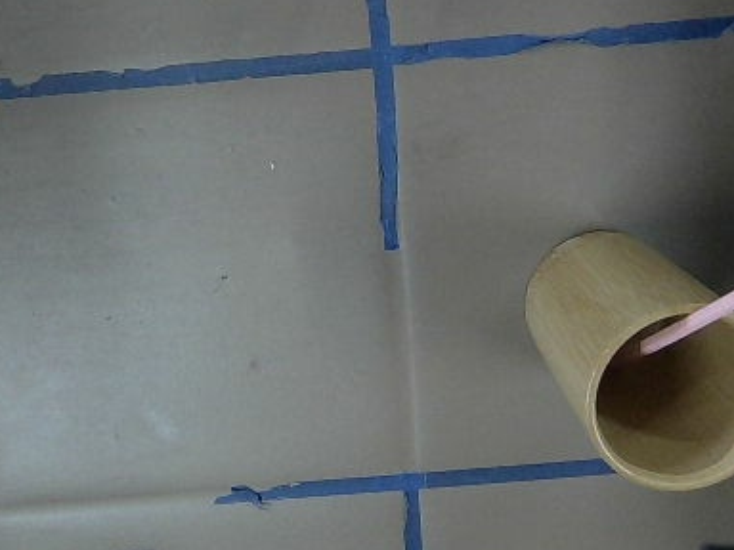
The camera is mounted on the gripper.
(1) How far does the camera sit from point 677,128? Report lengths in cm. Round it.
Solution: It's 46 centimeters away.
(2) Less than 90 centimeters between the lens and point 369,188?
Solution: Yes
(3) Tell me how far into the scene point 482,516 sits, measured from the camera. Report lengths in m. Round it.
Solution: Close to 0.52 meters.
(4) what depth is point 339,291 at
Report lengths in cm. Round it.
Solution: 48 centimeters.
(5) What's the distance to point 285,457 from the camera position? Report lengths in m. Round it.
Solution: Somewhere near 0.51 meters.
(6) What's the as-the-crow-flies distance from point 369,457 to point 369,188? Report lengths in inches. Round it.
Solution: Approximately 6 inches.
